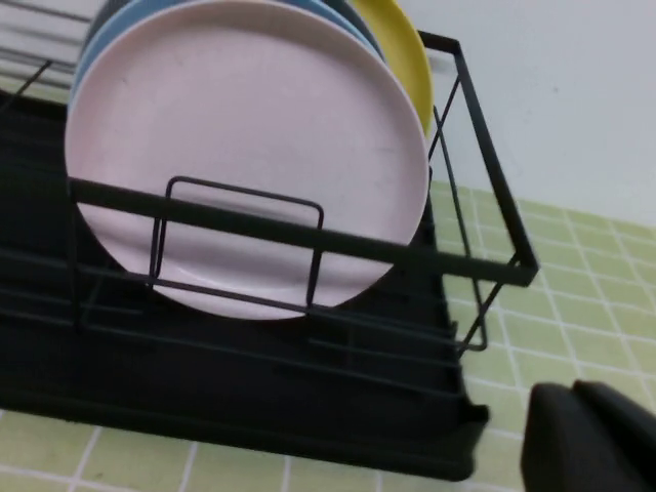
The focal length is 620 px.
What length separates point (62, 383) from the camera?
0.303 metres

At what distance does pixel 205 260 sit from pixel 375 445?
0.136m

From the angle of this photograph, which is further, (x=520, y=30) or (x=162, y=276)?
(x=520, y=30)

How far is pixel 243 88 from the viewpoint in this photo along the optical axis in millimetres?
305

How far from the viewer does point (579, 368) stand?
1.359ft

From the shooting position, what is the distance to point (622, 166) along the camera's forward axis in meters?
0.549

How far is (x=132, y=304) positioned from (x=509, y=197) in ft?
0.691

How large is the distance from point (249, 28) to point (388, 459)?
0.721ft

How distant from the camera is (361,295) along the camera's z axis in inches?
15.60

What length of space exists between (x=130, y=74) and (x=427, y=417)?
9.06 inches

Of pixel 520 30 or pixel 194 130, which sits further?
pixel 520 30

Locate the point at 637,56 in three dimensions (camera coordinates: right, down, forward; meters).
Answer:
(0.243, -0.159, 0.490)

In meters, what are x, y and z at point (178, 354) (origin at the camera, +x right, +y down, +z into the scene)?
(-0.078, 0.050, 0.331)

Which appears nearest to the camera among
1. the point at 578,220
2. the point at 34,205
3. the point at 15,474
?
the point at 15,474

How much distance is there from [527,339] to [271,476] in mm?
210

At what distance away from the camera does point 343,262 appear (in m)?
0.349

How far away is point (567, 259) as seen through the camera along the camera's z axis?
0.509 m

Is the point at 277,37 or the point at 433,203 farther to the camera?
the point at 433,203

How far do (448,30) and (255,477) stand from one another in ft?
1.195

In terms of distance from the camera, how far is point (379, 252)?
267 mm

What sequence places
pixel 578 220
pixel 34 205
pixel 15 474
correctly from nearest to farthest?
pixel 15 474, pixel 34 205, pixel 578 220

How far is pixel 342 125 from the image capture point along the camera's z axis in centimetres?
31.8

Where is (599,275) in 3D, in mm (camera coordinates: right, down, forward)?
(219, 12, 503)
